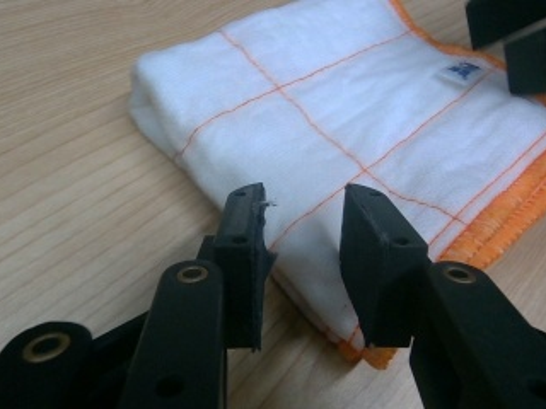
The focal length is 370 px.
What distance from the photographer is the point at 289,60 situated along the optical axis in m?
0.15

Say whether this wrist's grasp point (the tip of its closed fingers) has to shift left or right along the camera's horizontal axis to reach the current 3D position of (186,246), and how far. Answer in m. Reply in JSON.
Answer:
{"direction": "left", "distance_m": 0.037}

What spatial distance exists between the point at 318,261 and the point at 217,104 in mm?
67

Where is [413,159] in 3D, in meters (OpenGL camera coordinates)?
(0.050, 0.016, -0.131)

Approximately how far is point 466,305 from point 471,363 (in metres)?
0.01

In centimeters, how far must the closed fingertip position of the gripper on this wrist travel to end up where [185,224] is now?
4.1

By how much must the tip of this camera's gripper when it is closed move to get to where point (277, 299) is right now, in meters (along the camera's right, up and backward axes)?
(-0.007, -0.023, -0.004)

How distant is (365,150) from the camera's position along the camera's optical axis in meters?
0.12

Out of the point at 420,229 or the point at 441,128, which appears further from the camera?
the point at 441,128

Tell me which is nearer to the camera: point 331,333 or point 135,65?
point 331,333

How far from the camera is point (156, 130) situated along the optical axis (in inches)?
5.40

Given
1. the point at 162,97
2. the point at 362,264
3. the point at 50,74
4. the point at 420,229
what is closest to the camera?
the point at 362,264

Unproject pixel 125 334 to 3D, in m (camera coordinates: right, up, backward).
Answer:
(-0.027, -0.024, -0.066)

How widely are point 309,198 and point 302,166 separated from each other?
13 mm

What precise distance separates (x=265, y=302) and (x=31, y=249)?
7.5cm

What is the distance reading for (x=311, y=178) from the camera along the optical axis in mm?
109

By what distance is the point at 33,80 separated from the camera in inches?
5.90

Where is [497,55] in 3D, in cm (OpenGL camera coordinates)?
(12.7, 8.5, -20.9)

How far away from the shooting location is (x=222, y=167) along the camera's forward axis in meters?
0.12

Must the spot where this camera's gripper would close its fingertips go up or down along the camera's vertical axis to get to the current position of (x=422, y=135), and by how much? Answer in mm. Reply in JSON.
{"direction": "up", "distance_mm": 33}

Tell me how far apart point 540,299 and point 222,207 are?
0.391 feet

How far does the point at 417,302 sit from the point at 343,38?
127mm

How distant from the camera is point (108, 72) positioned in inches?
6.24

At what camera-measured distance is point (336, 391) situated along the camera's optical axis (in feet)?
0.35

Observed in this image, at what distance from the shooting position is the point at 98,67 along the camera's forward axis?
159 mm

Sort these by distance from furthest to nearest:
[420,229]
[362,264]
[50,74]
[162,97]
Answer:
[50,74] > [162,97] > [420,229] > [362,264]

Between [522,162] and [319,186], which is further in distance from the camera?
[522,162]
